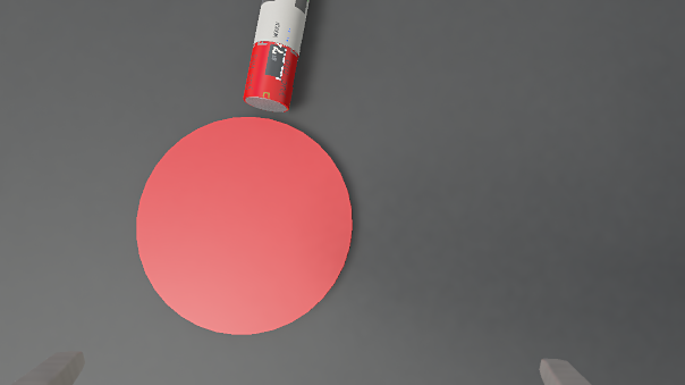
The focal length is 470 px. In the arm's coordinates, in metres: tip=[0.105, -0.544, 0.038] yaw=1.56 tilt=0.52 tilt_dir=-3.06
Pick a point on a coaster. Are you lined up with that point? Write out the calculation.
Coaster: at (244, 225)
Spot straight below the gripper: (345, 311)
Offset right in the image: about -0.047 m
Offset up in the image: about 0.037 m
Image right, in the arm's axes = (cos(yaw), sin(yaw)) = (cos(1.56), sin(1.56)) = (0.011, 1.000)
Image up, in the arm's axes = (-sin(yaw), cos(yaw)) = (-1.000, 0.011)
Move = offset right * image right + offset up * image up = -0.047 * (0.011, 1.000) + 0.037 * (-1.000, 0.011) = (-0.038, -0.047) m
New position = tip + move = (0.105, -0.544) + (-0.038, -0.047) = (0.067, -0.591) m
Length of the move = sqrt((-0.038)^2 + (-0.047)^2) = 0.060 m
Lined up (within 0.02 m)? 0.060 >= 0.02, so no
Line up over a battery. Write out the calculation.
Battery: at (276, 55)
Spot straight below the gripper: (345, 311)
Offset right in the image: about -0.031 m
Offset up in the image: about 0.112 m
Image right, in the arm's axes = (cos(yaw), sin(yaw)) = (cos(1.56), sin(1.56)) = (0.011, 1.000)
Image up, in the arm's axes = (-sin(yaw), cos(yaw)) = (-1.000, 0.011)
Move = offset right * image right + offset up * image up = -0.031 * (0.011, 1.000) + 0.112 * (-1.000, 0.011) = (-0.112, -0.030) m
New position = tip + move = (0.105, -0.544) + (-0.112, -0.030) = (-0.007, -0.574) m
Length of the move = sqrt((-0.112)^2 + (-0.030)^2) = 0.116 m
Lined up already (within 0.02 m)? 0.116 >= 0.02, so no
